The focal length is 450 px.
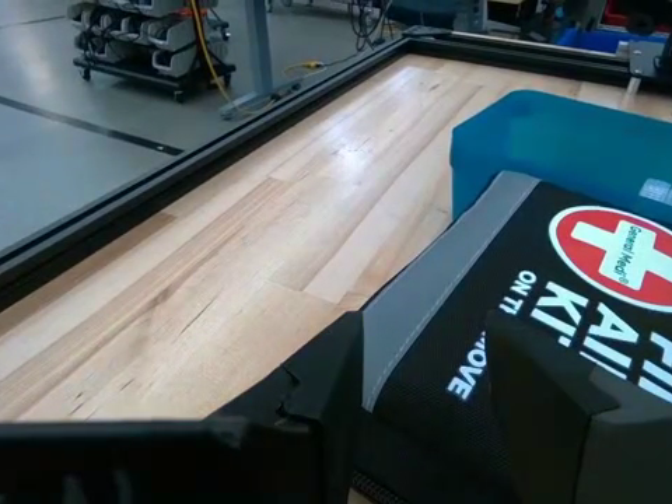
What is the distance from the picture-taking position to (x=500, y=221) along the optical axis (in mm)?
189

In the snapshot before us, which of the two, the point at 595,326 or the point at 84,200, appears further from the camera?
the point at 84,200

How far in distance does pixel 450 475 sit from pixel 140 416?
5.49 inches

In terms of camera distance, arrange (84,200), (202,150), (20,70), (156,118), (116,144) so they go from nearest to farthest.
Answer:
(202,150) < (84,200) < (116,144) < (156,118) < (20,70)

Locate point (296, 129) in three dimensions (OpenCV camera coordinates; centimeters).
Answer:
(-3.7, -11.8, 44.4)

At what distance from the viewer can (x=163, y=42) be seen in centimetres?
261.4

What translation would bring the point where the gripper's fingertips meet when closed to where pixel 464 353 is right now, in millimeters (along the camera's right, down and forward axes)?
(18, 11, 26)

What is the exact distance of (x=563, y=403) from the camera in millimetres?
65

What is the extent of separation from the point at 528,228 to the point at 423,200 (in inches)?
6.08

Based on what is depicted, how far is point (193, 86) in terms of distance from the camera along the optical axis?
2.874 m

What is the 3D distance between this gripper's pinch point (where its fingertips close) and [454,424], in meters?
0.032

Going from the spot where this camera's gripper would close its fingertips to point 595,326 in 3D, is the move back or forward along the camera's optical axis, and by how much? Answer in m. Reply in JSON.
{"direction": "forward", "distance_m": 0.036}

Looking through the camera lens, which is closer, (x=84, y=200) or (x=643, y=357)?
(x=643, y=357)

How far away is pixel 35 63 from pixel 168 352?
3.937 m

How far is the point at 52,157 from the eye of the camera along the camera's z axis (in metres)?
2.231

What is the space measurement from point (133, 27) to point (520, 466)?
3139mm

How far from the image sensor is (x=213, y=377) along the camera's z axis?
21.4 cm

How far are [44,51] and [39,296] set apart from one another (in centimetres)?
415.9

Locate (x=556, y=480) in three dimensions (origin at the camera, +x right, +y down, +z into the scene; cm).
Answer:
(3.5, 3.6, 6.7)

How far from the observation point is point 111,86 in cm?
300.5

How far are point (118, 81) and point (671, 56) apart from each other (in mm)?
3231

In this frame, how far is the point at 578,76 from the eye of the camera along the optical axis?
572 mm

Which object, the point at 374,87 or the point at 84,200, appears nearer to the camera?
the point at 374,87

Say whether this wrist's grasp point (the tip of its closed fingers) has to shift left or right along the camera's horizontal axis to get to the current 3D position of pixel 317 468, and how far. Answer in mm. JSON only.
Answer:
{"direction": "left", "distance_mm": 23}

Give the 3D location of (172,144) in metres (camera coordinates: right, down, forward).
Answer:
(-0.799, -0.530, 2.326)

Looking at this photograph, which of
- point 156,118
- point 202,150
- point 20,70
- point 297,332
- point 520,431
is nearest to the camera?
point 520,431

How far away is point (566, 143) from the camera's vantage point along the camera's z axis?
0.332 meters
